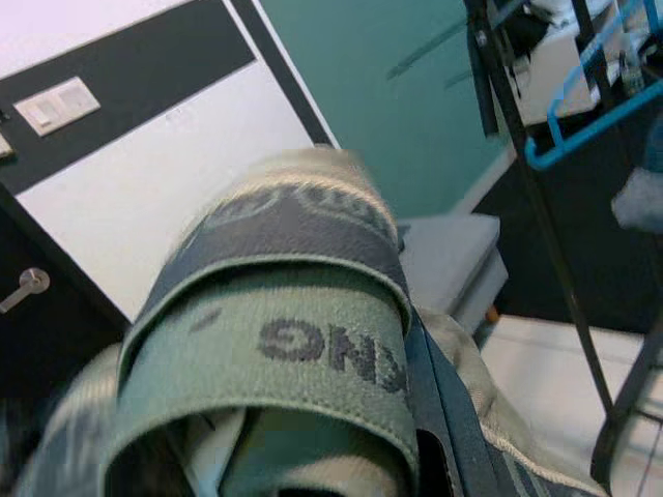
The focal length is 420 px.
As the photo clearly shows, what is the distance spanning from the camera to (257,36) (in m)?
1.145

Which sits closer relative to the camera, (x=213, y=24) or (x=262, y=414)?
(x=262, y=414)

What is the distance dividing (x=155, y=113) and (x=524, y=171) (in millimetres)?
865

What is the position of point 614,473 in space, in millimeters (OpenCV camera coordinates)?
(500, 410, 743)

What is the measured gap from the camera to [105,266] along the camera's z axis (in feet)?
3.162

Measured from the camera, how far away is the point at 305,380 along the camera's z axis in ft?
0.204

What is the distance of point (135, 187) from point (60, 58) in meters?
0.310

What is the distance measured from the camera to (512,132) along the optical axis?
50.4cm

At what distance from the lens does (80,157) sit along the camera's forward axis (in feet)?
3.084

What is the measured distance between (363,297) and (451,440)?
0.084 feet

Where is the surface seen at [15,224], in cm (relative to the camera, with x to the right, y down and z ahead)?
(-70.6, -4.1, 92.8)

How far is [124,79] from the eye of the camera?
98.0 cm

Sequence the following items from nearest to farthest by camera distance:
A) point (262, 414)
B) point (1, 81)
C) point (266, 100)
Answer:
point (262, 414) → point (1, 81) → point (266, 100)

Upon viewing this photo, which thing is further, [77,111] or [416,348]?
[77,111]

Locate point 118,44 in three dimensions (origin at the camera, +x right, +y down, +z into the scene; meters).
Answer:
(-0.498, -0.462, 0.971)

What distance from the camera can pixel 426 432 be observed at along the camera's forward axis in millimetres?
64

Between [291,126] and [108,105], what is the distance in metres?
0.469

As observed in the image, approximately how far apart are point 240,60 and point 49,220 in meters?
0.614

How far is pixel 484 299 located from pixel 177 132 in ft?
2.812

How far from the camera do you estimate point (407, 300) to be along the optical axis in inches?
2.77

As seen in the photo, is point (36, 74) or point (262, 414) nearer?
point (262, 414)

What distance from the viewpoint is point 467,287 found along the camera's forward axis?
937mm

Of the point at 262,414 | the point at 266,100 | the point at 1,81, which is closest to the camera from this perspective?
the point at 262,414
